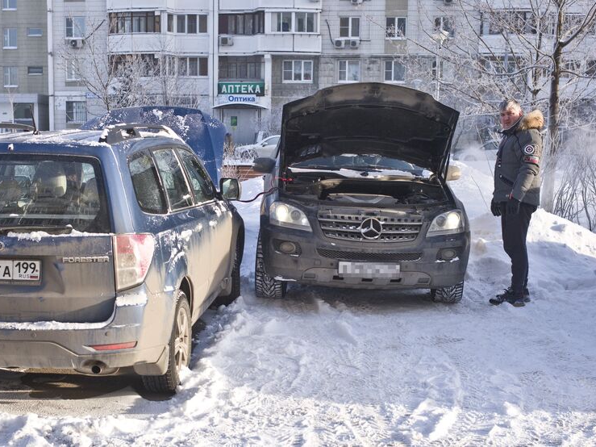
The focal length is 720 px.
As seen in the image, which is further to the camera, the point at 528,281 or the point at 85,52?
the point at 85,52

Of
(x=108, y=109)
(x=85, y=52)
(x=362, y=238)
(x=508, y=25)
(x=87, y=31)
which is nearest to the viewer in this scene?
(x=362, y=238)

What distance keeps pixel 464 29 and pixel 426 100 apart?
740 centimetres

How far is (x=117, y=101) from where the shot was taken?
93.2 ft

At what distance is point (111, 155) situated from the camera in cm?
418

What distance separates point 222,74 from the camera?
4824 centimetres

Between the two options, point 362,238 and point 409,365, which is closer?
point 409,365

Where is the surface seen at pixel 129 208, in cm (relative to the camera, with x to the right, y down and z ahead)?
(-95, -8, 409)

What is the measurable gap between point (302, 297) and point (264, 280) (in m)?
0.62

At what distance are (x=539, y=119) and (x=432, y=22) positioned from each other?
7271 mm

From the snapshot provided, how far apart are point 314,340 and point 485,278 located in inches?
127

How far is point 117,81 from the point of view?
1205 inches

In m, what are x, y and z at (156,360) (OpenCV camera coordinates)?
(-0.82, 0.79, 4.19)

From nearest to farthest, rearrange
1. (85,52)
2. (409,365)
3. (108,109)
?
(409,365)
(108,109)
(85,52)

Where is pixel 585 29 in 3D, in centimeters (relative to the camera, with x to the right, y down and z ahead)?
(458, -308, 1145)

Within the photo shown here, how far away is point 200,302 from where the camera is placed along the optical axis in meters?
5.23

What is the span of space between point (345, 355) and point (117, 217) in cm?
217

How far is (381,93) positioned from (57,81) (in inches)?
1835

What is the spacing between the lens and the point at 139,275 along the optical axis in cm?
402

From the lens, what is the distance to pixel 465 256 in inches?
263

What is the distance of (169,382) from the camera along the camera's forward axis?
4.41 meters

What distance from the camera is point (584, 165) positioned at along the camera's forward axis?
12.2 meters
